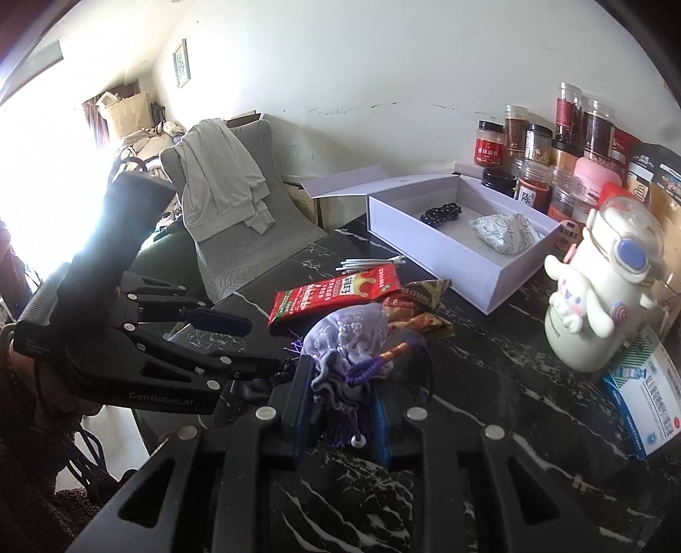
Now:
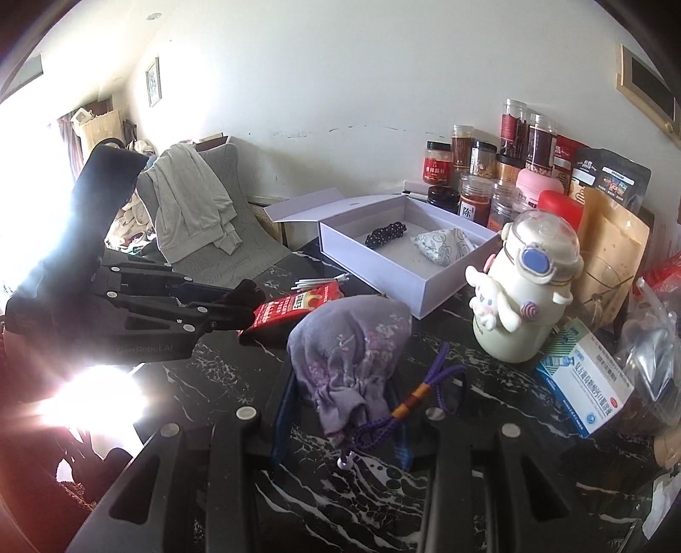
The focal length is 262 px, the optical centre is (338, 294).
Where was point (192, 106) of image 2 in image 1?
[223, 85]
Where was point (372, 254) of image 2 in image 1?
[435, 234]
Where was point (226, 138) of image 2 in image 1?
[259, 116]
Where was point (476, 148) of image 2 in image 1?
[531, 131]
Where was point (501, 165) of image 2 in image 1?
[557, 151]
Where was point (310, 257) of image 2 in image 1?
[355, 236]
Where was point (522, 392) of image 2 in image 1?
[591, 406]
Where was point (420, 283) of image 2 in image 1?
[494, 270]
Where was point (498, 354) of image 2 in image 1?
[572, 360]
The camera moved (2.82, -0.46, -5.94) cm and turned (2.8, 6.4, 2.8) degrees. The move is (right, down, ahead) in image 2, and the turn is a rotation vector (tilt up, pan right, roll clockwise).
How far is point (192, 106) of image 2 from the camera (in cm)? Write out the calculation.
Match in image 1: (223, 85)
Lens distortion: too large to triangulate
Depth ≈ 103.8 cm
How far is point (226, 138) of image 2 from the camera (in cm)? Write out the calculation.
Match in image 1: (259, 116)
Lens distortion: too large to triangulate
Depth ≈ 100.3 cm
